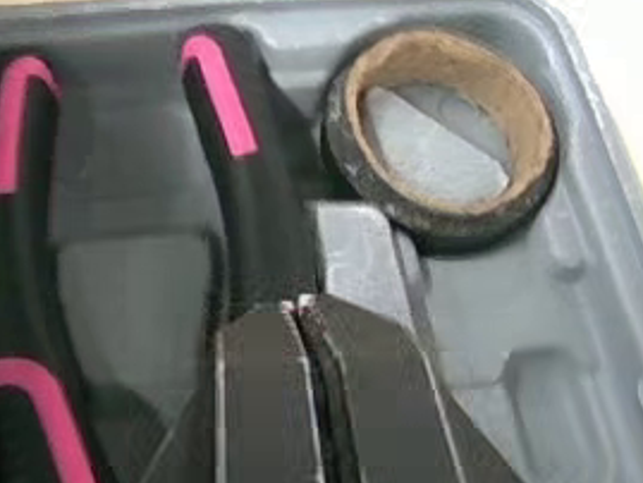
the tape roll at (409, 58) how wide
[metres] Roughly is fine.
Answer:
About 0.04 metres.
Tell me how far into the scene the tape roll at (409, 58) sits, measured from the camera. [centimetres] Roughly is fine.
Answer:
About 17 centimetres.
